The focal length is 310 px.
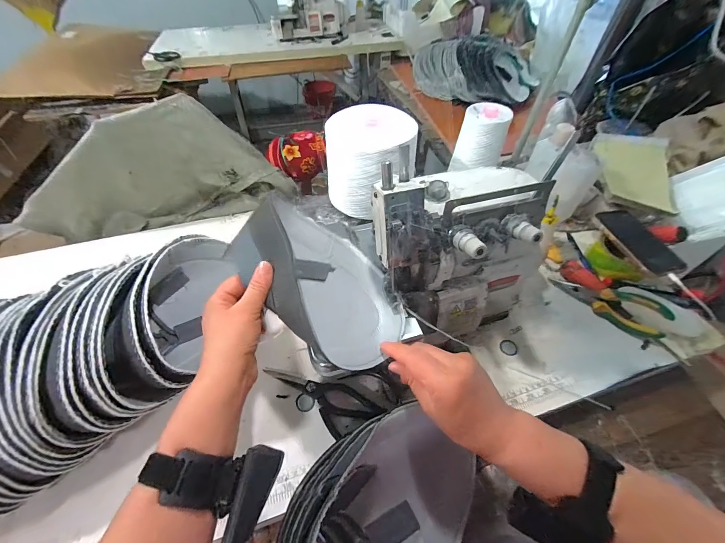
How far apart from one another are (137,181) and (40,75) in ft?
3.621

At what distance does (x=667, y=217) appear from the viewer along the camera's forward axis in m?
0.560

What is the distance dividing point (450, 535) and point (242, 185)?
64.2cm

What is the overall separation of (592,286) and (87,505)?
731mm

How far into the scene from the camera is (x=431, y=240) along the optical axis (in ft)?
1.109

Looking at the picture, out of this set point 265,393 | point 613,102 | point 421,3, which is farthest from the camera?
point 421,3

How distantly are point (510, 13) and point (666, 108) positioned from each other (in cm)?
107.1

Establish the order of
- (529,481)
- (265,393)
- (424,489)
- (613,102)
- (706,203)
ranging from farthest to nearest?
(613,102) > (706,203) > (265,393) > (424,489) > (529,481)

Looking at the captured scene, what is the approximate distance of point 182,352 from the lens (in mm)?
403

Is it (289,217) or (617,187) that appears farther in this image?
(617,187)

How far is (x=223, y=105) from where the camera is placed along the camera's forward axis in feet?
5.249

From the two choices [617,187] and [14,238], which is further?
[14,238]

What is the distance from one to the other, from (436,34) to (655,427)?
5.486ft

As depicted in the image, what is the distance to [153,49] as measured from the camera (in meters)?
1.354

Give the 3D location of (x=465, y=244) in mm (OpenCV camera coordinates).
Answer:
(105, -28, 318)

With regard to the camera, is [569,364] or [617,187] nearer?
[569,364]

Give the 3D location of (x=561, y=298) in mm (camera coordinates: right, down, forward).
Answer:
(328, 45, 509)

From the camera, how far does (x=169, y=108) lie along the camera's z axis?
52.2 centimetres

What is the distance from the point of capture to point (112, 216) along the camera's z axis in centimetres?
60.9

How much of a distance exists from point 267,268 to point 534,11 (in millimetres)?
1804

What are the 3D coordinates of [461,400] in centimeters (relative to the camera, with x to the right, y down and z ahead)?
(8.6, 11.2, 26.8)

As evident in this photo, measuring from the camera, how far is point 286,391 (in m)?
0.422

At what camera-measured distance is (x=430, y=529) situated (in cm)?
34.6
